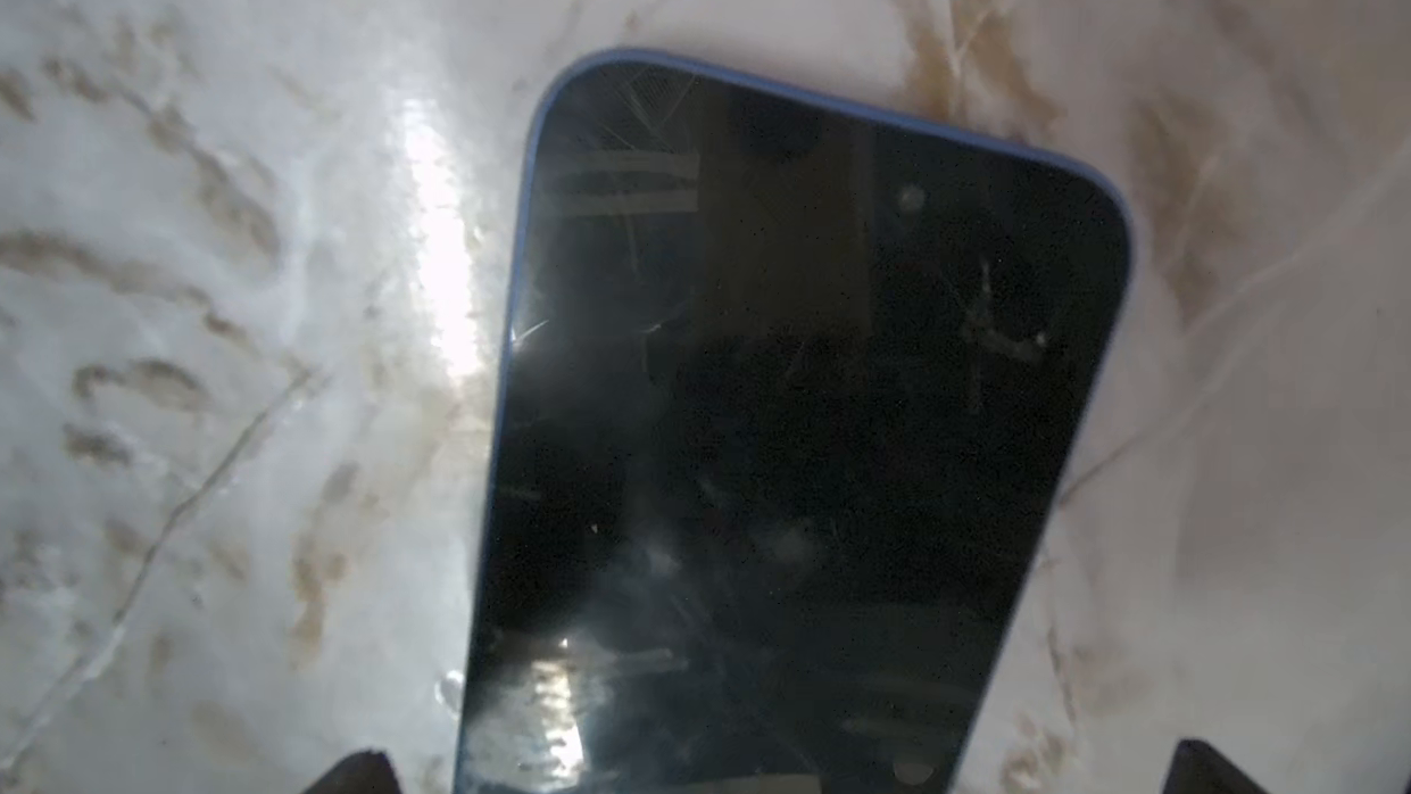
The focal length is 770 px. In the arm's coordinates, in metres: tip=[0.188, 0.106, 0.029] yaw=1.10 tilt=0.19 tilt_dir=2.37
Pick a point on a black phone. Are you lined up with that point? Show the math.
Black phone: pixel (813, 309)
Spot straight below the gripper: (776, 700)
Offset right in the picture ~ 0.005 m
Offset up in the picture ~ 0.054 m
Picture right, in the arm's axes = (cos(yaw), sin(yaw)) = (cos(1.10), sin(1.10)) = (0.454, 0.891)
Picture up, in the arm's axes = (-sin(yaw), cos(yaw)) = (-0.891, 0.454)
Move = offset right * picture right + offset up * picture up = 0.005 * (0.454, 0.891) + 0.054 * (-0.891, 0.454) = (-0.046, 0.029) m
New position = tip + move = (0.188, 0.106) + (-0.046, 0.029) = (0.142, 0.135) m
Distance to move = sqrt((-0.046)**2 + 0.029**2) = 0.054 m
Lined up (within 0.02 m)? 0.054 >= 0.02, so no
